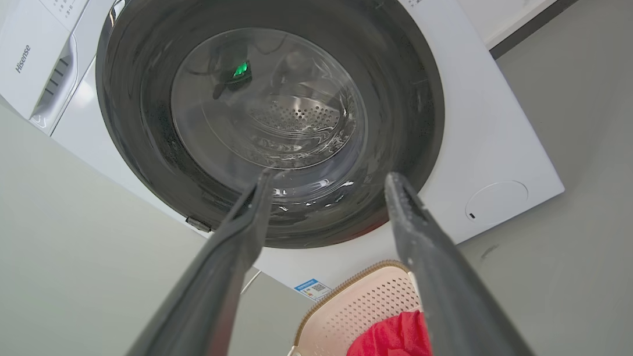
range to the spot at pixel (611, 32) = 68.0cm
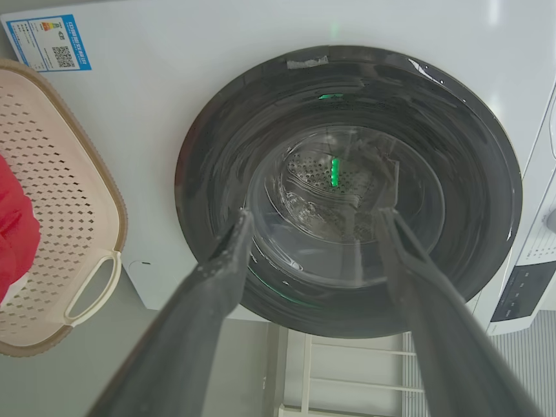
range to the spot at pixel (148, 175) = 57.5cm
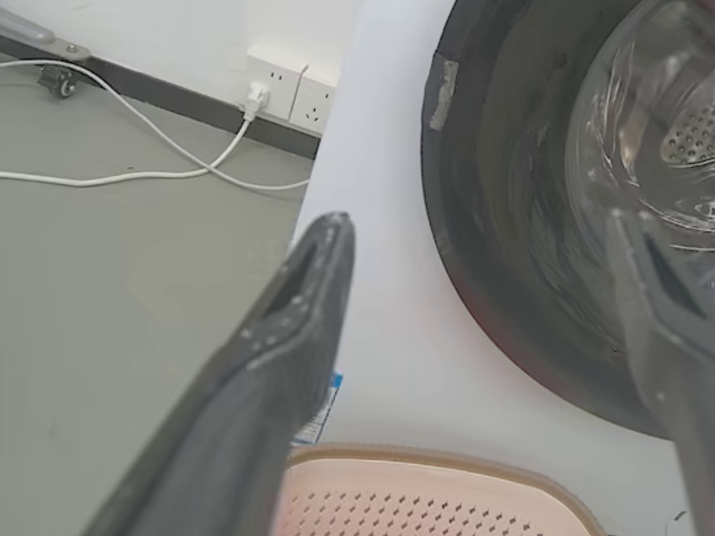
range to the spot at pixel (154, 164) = 113.4cm
